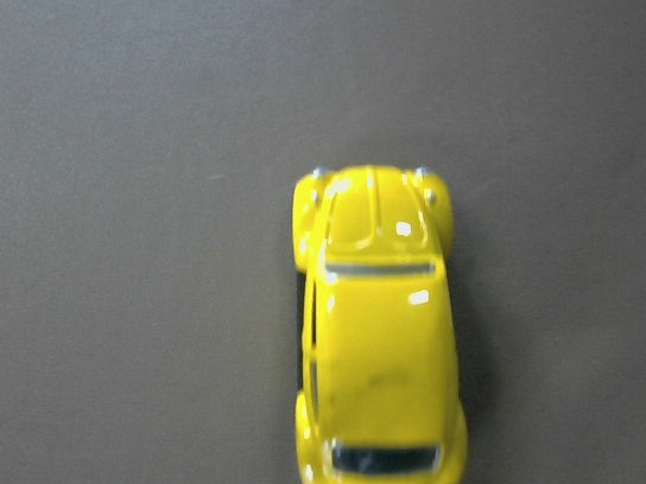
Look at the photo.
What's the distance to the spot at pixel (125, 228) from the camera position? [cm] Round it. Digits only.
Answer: 18
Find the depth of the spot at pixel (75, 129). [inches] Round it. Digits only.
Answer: 8
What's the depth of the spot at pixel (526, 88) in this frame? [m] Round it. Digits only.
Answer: 0.19
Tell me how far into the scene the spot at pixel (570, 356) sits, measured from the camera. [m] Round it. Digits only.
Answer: 0.17
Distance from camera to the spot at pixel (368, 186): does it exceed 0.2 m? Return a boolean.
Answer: false
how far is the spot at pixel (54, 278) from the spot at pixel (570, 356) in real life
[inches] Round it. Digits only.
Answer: 7
